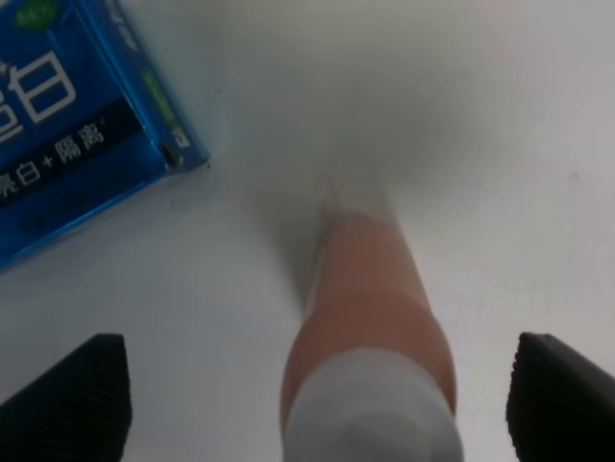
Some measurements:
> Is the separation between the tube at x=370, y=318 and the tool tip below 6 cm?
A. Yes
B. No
A. Yes
